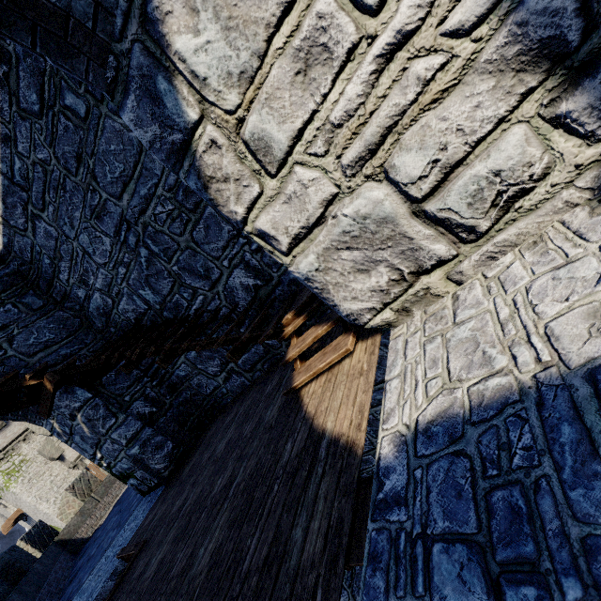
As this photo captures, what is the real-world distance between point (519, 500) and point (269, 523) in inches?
66.7

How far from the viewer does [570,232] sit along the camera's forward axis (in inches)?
65.1

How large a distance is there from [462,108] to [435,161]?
288 mm

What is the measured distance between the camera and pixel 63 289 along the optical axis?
6.61m

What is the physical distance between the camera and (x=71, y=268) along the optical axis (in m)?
6.12

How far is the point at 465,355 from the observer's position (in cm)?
167

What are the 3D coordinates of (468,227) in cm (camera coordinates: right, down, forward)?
(110, -48, 198)

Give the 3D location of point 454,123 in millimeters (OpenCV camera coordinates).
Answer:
(878, -1012, 1718)

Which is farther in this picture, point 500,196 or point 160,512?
point 160,512

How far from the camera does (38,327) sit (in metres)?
6.36

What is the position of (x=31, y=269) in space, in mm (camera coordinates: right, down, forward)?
(-5893, -668, 6582)

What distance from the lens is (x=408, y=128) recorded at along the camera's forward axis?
1.80 m

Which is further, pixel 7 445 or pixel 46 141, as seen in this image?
pixel 7 445

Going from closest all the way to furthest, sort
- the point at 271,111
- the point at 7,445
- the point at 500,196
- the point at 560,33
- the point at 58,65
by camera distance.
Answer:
the point at 560,33
the point at 500,196
the point at 271,111
the point at 58,65
the point at 7,445

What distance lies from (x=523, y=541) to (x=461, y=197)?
173 cm

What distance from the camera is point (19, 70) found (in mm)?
4172

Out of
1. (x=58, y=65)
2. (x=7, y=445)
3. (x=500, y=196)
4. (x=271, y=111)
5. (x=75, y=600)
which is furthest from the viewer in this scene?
(x=7, y=445)

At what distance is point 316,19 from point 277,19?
235 millimetres

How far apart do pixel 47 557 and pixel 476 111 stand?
15.3 metres

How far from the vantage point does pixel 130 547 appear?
15.7 ft

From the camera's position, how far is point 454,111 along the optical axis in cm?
169

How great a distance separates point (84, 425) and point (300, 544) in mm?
6316

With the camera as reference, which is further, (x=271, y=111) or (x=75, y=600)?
(x=75, y=600)
